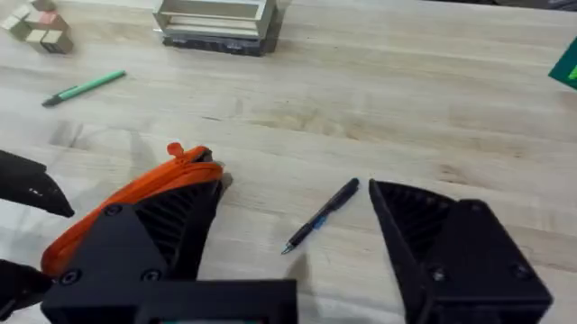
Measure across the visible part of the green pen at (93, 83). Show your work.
Actual span: about 14.7 cm
Edges: (43, 105), (125, 70)
Span in pixels = sqrt((125 - 43)^2 + (105 - 70)^2) = 89 px
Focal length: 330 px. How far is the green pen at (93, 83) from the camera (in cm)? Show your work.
Depth = focal length * actual span / span in pixels = 330 * 14.7 / 89 = 54.5 cm
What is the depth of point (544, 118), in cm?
48.9
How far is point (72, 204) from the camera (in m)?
0.483
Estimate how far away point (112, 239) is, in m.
0.123
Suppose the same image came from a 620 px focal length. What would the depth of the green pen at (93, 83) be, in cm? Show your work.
Depth = focal length * actual span / span in pixels = 620 * 14.7 / 89 = 102.4 cm
